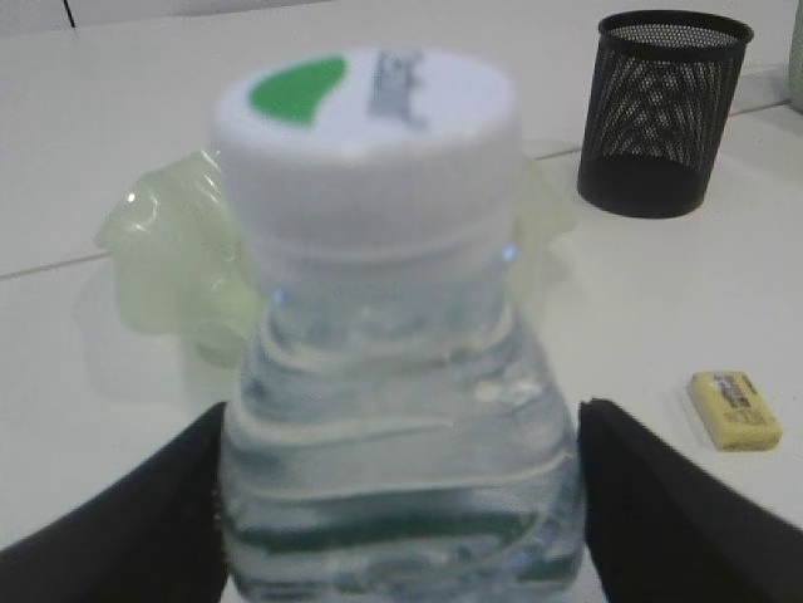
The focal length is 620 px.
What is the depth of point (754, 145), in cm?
46.4
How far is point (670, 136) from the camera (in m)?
0.351
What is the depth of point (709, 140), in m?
0.360
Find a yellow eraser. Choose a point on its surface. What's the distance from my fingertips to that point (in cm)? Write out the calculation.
Where the fingertips would meet: at (414, 444), depth ≈ 12.0 cm
Yellow eraser: at (734, 410), depth ≈ 24.0 cm
Ahead = object depth - fingertip depth = 24.0 - 12.0 = 12.0 cm
Right of the fingertips ≈ 12.6 cm
Down from the fingertips ≈ 1.8 cm
Total distance = √(ahead² + right² + down²) = √(12.0² + 12.6² + 1.8²) = 17.5 cm
